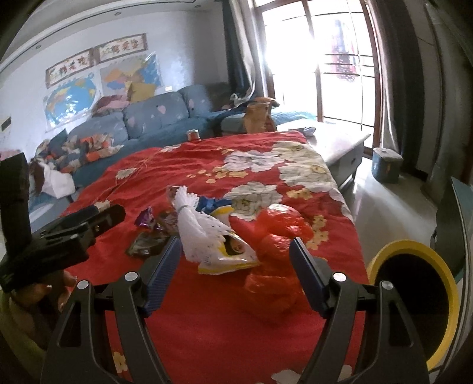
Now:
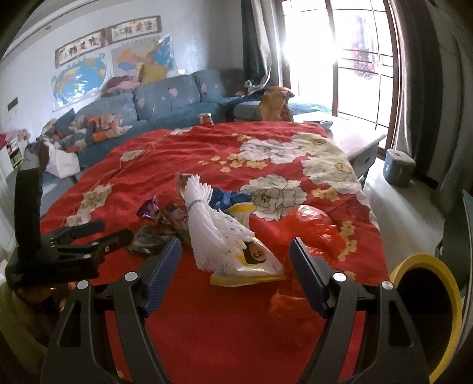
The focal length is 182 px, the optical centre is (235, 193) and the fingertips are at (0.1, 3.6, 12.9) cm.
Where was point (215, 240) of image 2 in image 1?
[200, 236]
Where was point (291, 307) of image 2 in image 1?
[262, 284]
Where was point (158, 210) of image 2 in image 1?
[153, 218]
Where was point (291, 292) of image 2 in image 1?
[262, 273]
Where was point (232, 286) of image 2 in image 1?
[216, 274]
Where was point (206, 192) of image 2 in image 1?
[192, 199]
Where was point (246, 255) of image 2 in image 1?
[228, 248]
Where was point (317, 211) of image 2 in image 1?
[286, 208]
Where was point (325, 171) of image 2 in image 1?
[300, 174]
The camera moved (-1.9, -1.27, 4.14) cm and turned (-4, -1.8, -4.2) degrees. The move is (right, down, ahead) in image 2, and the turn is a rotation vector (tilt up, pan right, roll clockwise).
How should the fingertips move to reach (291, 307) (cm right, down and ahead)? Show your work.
In image 1: (262, 284)
Lens distortion: too large to triangulate
Depth by eye ≈ 11.5 cm
Right of the camera ≈ 4.3 cm
Down from the camera ≈ 8.7 cm
From the fingertips = (right, down, depth) - fingertips = (4.3, 8.7, 11.5) - (0.1, 3.6, 12.9) = (4.2, 5.1, -1.4) cm
Between the fingers? no
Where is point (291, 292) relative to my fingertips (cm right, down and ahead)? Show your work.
In image 1: (262, 273)
Lens distortion: too large to triangulate
Depth by eye ≈ 13.0 cm
Right of the camera ≈ 4.7 cm
Down from the camera ≈ 8.2 cm
From the fingertips = (right, down, depth) - fingertips = (4.7, 8.2, 13.0) - (0.1, 3.6, 12.9) = (4.6, 4.6, 0.1) cm
Between the fingers? no
